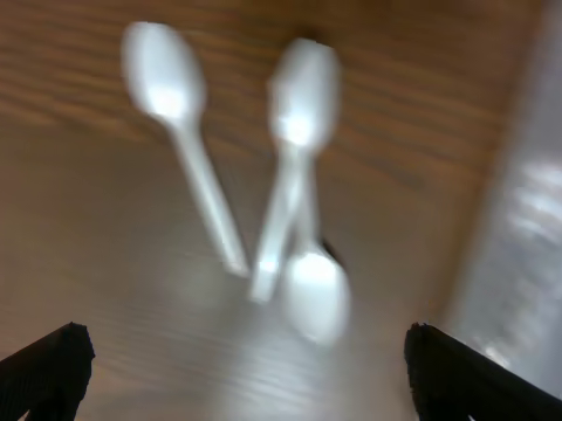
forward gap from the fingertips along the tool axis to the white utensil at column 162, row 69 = 6.9 in
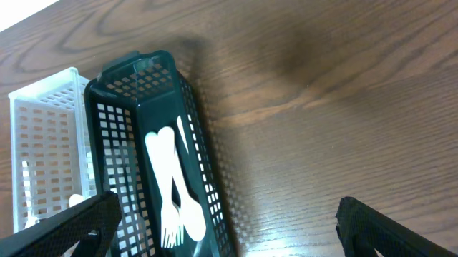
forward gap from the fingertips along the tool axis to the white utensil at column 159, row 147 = 8.3 in
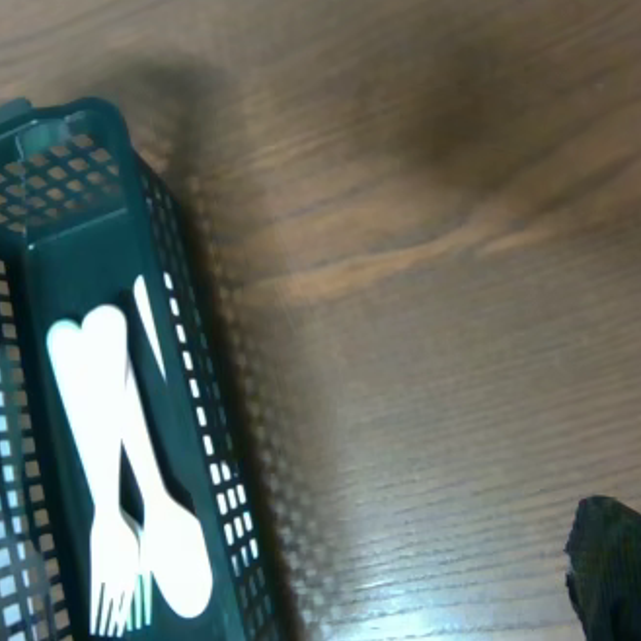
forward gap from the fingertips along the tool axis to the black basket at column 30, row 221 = 9.8 in
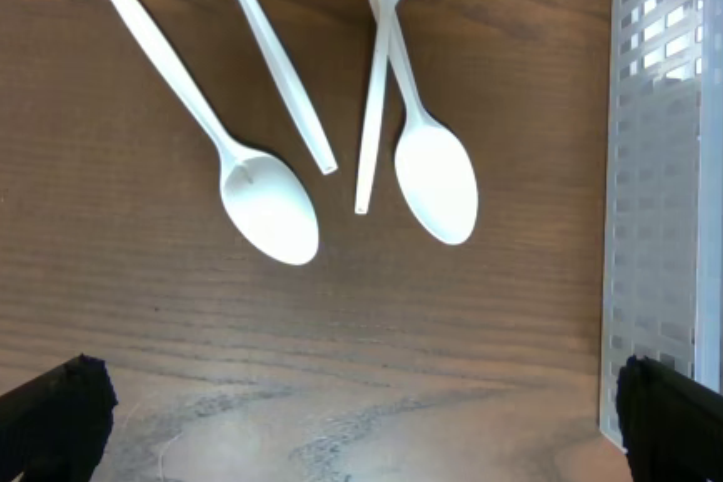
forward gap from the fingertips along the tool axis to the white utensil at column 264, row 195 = 6.3 in
